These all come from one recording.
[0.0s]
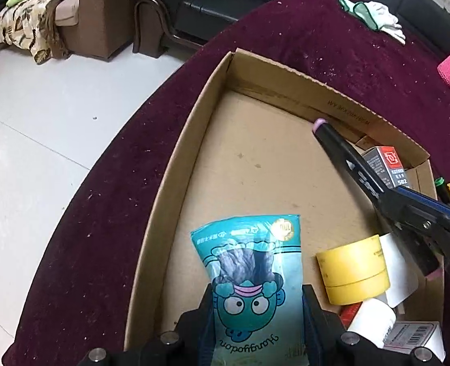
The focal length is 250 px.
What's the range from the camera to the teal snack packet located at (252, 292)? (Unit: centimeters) 9.3
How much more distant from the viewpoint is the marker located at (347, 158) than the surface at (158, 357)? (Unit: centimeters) 10.2
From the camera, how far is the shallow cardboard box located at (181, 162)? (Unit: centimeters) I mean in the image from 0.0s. 12.7
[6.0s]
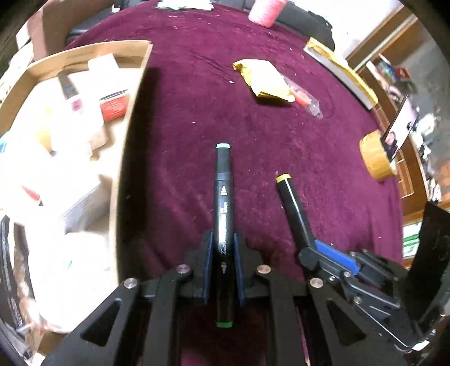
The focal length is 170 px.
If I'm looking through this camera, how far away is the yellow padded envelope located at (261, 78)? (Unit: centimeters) 18.4
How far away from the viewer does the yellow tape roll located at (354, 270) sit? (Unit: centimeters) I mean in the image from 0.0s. 11.1
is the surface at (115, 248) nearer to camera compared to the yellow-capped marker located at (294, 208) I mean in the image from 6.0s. yes
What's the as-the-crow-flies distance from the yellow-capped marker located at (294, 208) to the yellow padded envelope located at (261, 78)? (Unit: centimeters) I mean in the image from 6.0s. 16.4
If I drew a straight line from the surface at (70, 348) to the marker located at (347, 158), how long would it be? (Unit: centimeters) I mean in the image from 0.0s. 22.1
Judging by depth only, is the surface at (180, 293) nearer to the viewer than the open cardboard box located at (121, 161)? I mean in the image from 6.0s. yes
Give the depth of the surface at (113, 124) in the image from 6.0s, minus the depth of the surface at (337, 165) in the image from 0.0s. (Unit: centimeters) -5.6
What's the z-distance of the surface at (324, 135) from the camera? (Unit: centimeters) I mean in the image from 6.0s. 22.8
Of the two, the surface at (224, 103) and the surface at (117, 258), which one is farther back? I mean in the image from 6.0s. surface at (224, 103)
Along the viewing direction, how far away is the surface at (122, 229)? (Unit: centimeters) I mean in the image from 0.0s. 13.5
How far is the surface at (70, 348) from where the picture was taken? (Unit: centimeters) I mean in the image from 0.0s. 10.1
